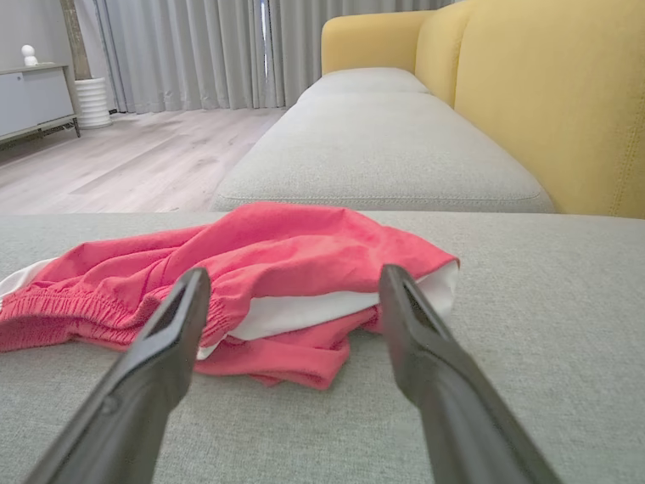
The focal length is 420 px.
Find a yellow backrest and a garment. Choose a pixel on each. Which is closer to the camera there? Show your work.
Yellow backrest: at (644, 64), depth ~ 49.8 cm
Garment: at (327, 260), depth ~ 23.2 cm
Compare the depths: 23.2 < 49.8
Closer: garment
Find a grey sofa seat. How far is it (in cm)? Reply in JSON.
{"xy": [644, 338], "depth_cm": 26.4}
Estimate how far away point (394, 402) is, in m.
0.229
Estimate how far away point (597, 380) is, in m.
0.236
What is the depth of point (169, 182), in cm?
190.4
